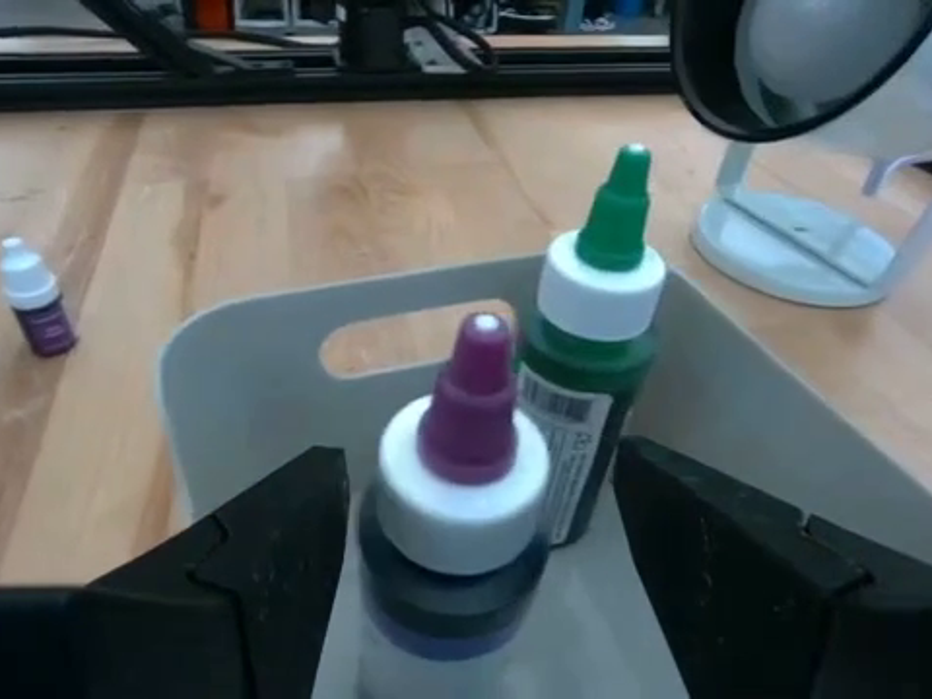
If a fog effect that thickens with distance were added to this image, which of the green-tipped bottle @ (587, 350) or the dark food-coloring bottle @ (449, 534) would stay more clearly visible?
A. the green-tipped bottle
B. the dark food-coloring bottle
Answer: B. the dark food-coloring bottle
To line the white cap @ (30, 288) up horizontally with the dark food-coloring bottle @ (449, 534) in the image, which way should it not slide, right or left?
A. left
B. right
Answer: A. left
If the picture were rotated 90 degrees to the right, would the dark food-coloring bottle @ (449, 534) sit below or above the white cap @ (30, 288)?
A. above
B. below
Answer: B. below
